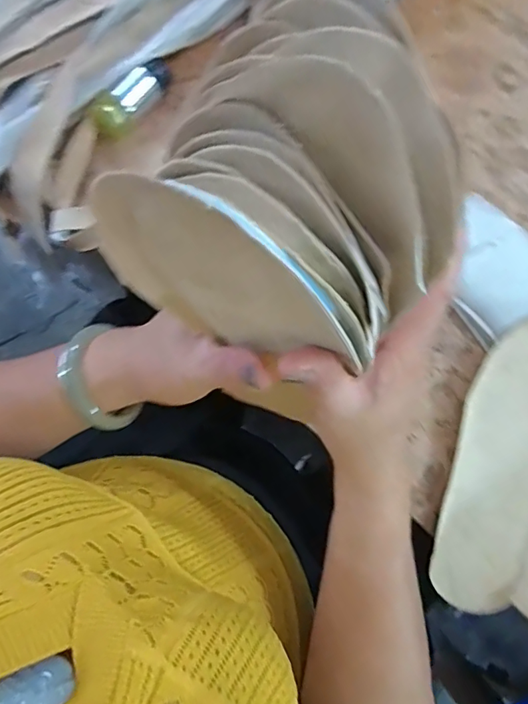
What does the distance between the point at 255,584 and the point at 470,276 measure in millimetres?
297

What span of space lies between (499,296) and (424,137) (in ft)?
0.932

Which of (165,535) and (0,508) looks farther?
(165,535)

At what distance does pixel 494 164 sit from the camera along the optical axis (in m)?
0.457

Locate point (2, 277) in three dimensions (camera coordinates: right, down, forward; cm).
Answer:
(-62.1, -17.6, 120.8)

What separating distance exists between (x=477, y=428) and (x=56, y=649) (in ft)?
1.034

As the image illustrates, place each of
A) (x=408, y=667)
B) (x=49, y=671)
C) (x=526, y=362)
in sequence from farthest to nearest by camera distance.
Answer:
(x=526, y=362), (x=408, y=667), (x=49, y=671)

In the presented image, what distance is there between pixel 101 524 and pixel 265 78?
24.9 cm

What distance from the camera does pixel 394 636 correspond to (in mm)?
292

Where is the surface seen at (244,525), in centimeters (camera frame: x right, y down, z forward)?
(-1.4, 13.7, 38.2)

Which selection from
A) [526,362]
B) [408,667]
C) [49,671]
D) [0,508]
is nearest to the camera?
[49,671]

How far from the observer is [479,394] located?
381mm

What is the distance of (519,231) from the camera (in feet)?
1.339

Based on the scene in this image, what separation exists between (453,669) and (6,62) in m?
0.967

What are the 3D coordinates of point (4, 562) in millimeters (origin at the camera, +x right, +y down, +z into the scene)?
(-120, 99, 232)

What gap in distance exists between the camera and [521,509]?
0.370m

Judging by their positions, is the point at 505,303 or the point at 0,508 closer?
the point at 0,508

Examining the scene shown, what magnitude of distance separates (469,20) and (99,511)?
0.583 meters

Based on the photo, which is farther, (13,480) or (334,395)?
(13,480)

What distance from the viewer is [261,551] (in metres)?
0.370

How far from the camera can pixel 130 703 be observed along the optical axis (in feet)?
0.655

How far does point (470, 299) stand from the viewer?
1.323 feet

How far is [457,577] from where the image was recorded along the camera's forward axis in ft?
1.183
